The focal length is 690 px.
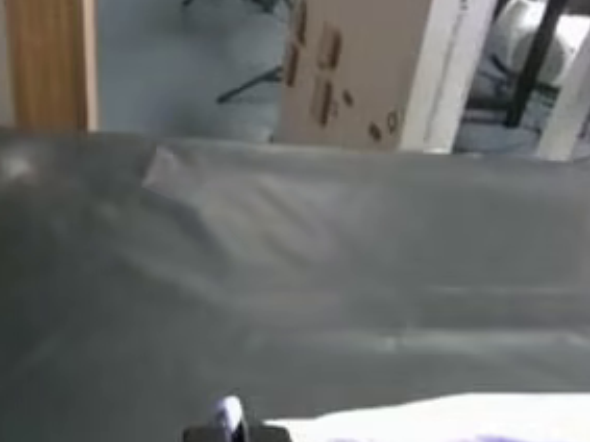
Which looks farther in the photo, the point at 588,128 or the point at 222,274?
the point at 588,128

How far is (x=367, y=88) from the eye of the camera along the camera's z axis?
4.549 feet

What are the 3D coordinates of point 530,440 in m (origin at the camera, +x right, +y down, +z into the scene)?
(0.098, 0.093, 0.296)

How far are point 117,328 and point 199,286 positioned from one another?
0.186 ft

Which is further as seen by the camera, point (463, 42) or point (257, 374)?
point (463, 42)

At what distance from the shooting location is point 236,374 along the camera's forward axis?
33.8cm

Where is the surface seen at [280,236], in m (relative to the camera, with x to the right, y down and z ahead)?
(-0.011, 0.010, 0.437)

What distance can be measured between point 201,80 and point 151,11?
732mm

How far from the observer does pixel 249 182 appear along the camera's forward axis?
19.07 inches

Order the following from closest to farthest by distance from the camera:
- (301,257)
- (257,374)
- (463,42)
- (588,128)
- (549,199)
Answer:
(257,374), (301,257), (549,199), (463,42), (588,128)

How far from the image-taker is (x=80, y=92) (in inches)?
39.00

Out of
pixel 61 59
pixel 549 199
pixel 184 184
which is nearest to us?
pixel 184 184

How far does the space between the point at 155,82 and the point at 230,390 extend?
7.578 ft

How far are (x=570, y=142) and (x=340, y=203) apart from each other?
130.1 cm

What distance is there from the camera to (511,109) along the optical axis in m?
2.535

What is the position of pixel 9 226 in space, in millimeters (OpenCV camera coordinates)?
(-176, 3, 403)

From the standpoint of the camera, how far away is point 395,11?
1260 mm

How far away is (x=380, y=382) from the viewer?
350 mm

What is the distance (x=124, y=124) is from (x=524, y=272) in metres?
1.947

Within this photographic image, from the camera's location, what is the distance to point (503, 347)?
0.389 metres

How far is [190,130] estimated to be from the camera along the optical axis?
7.389 ft

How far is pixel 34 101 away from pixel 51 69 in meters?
0.075

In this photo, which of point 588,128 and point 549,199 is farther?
point 588,128
